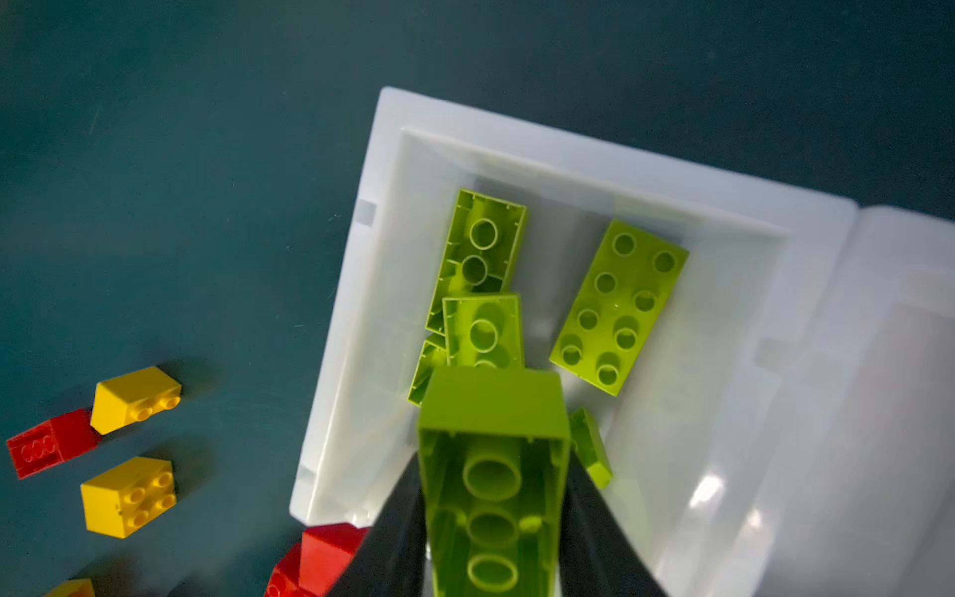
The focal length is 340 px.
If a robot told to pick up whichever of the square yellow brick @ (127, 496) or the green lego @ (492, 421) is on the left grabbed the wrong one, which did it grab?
the green lego

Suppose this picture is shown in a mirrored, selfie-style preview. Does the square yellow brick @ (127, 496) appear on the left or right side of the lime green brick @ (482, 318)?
right

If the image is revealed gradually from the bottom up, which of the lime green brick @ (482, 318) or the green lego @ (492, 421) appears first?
the green lego

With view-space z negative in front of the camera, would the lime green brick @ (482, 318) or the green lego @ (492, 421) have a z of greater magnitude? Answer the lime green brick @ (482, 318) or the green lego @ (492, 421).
the lime green brick

